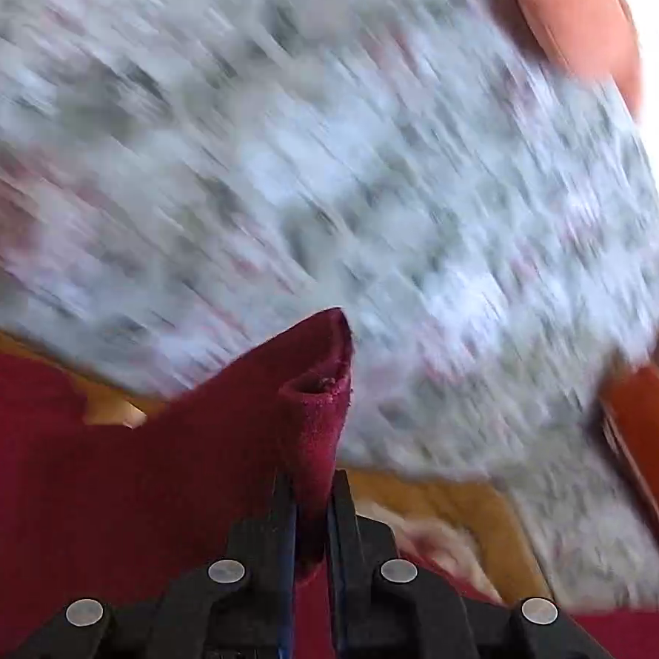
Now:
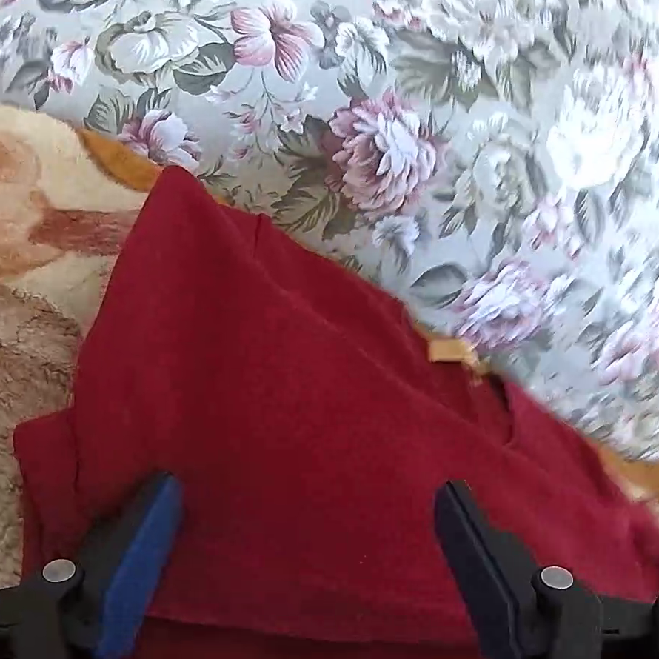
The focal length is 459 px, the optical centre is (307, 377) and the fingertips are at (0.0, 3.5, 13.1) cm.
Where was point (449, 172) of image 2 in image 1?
[108, 223]
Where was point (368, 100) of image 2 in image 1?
[14, 162]
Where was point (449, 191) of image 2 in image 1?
[111, 243]
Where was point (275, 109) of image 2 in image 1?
out of view
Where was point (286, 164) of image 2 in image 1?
out of view
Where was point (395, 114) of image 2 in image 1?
[43, 171]
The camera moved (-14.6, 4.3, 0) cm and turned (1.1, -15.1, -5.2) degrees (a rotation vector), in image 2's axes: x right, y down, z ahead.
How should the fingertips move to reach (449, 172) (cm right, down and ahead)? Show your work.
Same point in image 1: (108, 223)
Lens distortion: too large to triangulate
Estimated depth ~ 29.0 cm
Right of the camera ~ 10.1 cm
Down from the camera ~ -14.5 cm
From the fingertips = (right, down, depth) - fingertips = (10.1, -14.5, 29.0) - (0.0, 3.5, 13.1) = (10.1, -18.0, 15.9) cm
Between the fingers? no
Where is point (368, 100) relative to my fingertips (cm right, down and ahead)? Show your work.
Same point in image 1: (14, 162)
Lens distortion: too large to triangulate
Estimated depth ~ 26.5 cm
Right of the camera ~ 4.1 cm
Down from the camera ~ -18.6 cm
From the fingertips = (right, down, depth) - fingertips = (4.1, -18.6, 26.5) - (0.0, 3.5, 13.1) = (4.1, -22.1, 13.4) cm
Between the fingers? no
